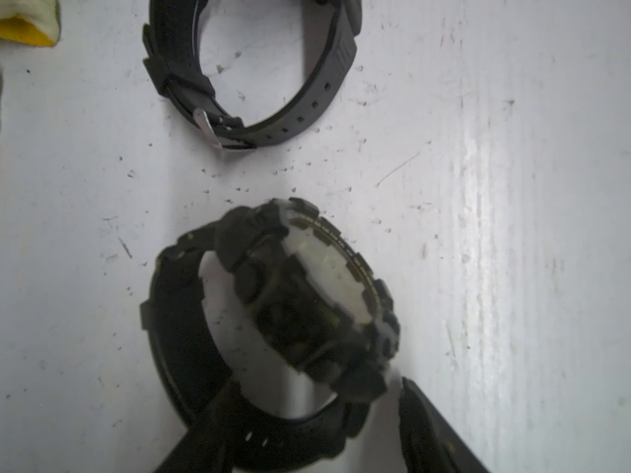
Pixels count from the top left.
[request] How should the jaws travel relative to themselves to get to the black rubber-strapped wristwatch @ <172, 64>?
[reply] 5.6 cm to the left, then 9.6 cm up, then 5.8 cm forward
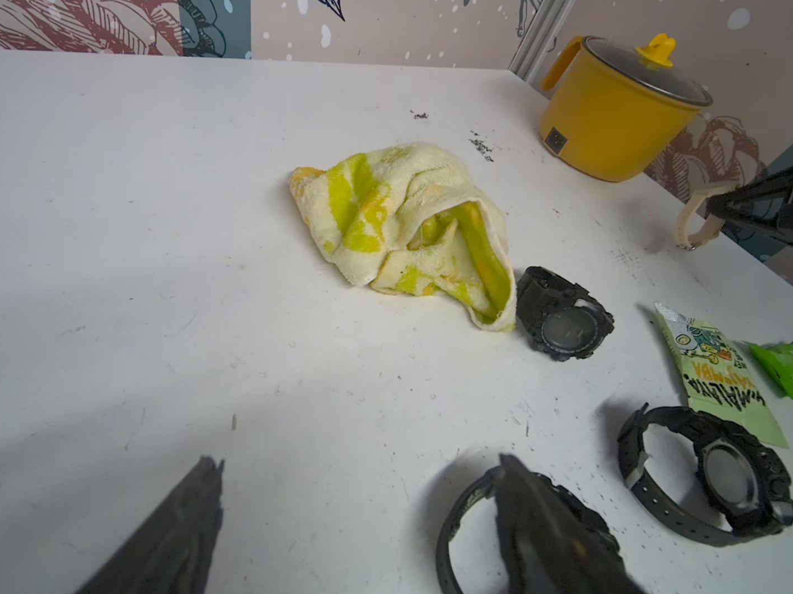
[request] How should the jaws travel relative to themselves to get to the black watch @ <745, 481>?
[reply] 23.5 cm to the right, then 12.5 cm down, then 8.2 cm forward
